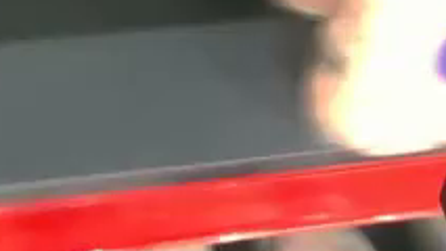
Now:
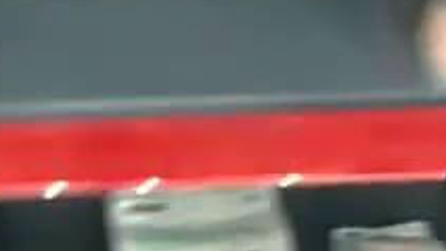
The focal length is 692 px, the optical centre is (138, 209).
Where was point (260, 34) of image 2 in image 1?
[153, 91]
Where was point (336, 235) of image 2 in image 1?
hidden
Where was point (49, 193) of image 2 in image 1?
out of view
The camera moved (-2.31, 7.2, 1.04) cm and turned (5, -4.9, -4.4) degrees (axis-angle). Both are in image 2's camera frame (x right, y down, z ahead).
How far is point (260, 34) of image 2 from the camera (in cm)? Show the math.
Match in image 1: (153, 91)
Lens distortion: small
Without the rotation = (153, 91) rotated by (-5, 4.9, 4.4) degrees = (219, 156)
Disparity in y = 156 - 34 = 122 px
Pixels from centre = 156 - 209 = -53 px
Depth = (focal length * move down - pixels from centre * move ahead) / disparity = (692 * 7.2 - (-53) * 1.04) / 122 = (4982.4 - (-55.12)) / 122 = 5037.52 / 122 = 41.3 cm
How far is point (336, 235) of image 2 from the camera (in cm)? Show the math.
Match in image 1: hidden, so can't triangulate
Estimated depth: about 78.4 cm
